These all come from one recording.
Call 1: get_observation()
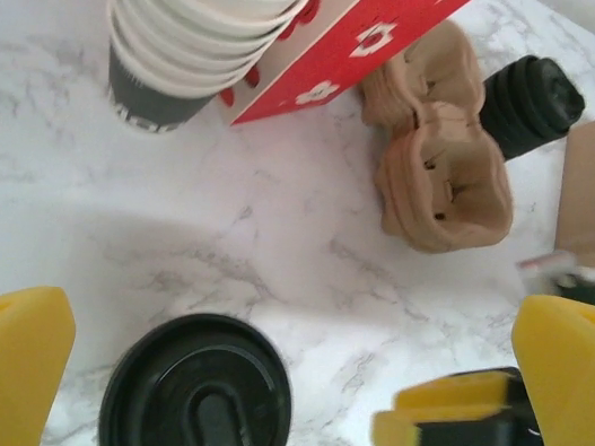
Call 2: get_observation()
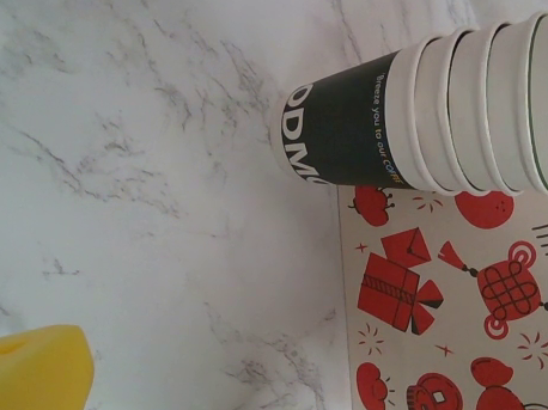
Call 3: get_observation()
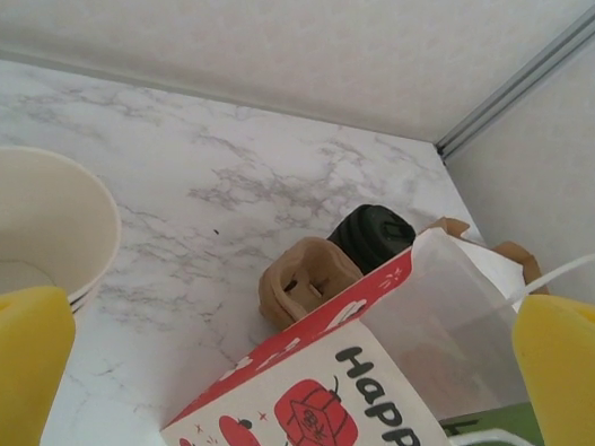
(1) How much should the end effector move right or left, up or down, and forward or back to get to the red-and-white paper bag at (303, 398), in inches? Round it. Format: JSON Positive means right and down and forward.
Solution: {"right_in": 0, "down_in": 6, "forward_in": 3}
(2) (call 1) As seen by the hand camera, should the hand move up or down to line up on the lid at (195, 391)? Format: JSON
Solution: {"value": "down"}
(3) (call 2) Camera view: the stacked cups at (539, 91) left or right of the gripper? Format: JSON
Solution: {"value": "right"}
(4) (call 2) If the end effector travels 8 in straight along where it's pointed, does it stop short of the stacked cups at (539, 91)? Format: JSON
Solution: {"value": false}
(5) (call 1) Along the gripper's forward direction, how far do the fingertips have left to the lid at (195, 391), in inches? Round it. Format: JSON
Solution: {"value_in": 2}
